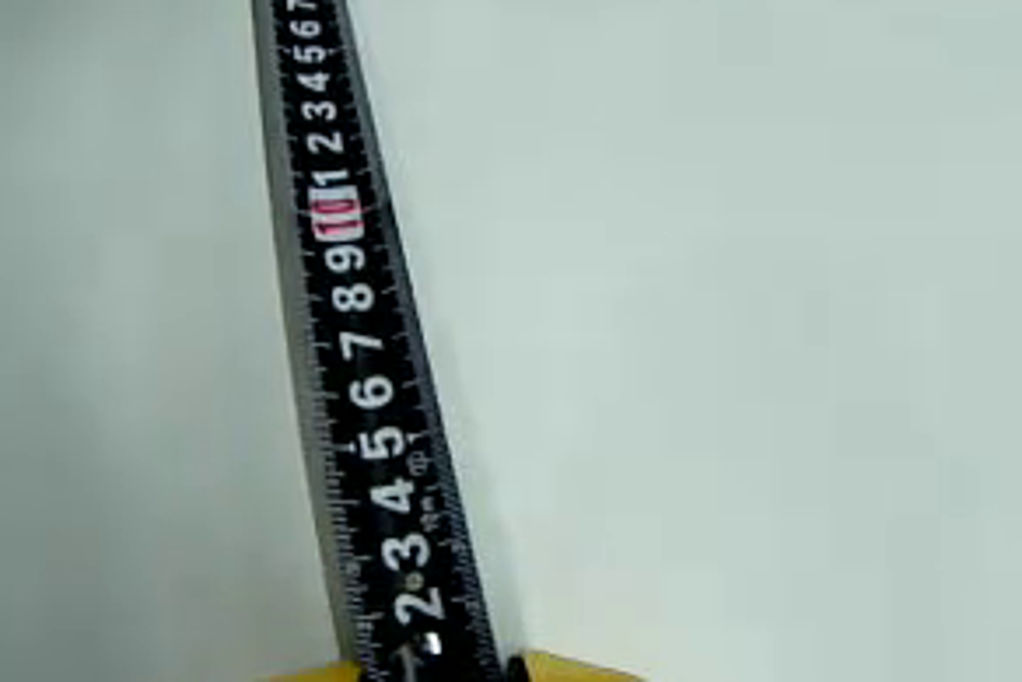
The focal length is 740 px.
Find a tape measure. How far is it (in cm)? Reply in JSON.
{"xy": [379, 463], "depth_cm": 13.0}
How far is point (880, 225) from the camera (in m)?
0.167
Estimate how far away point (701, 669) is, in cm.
12.6
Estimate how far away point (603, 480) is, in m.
0.142
